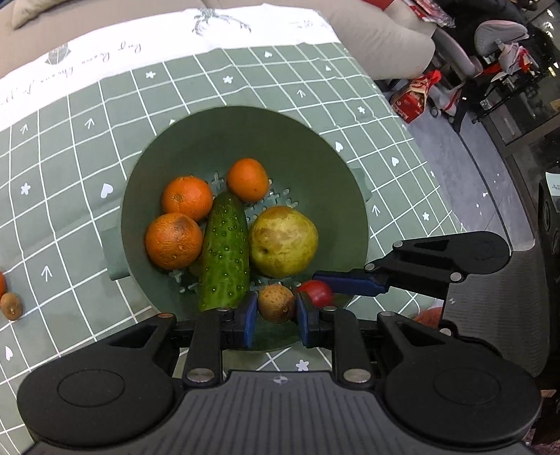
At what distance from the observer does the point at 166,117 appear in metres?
0.271

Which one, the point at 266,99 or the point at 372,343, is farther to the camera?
the point at 266,99

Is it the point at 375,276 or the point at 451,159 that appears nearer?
the point at 375,276

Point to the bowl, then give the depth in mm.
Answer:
[307, 146], 243 mm

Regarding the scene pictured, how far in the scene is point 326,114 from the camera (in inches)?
14.08

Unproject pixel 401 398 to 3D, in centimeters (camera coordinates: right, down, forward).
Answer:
(2.8, 3.9, 4.7)

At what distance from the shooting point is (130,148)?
0.804 ft

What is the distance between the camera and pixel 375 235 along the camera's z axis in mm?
325

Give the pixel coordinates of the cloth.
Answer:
[65, 175]

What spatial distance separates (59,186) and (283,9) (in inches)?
21.37

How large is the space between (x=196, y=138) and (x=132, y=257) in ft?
0.377

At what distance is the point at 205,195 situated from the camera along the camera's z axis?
0.220m

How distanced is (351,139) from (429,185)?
0.551ft

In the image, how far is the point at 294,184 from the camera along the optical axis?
0.277m

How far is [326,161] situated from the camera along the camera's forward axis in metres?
0.243

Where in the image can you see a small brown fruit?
[11,306]

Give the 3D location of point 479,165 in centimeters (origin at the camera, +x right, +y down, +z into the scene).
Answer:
(134.9, -43.1, 138.7)

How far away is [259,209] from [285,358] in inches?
6.13

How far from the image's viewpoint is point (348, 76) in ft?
1.351

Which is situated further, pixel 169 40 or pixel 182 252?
pixel 169 40
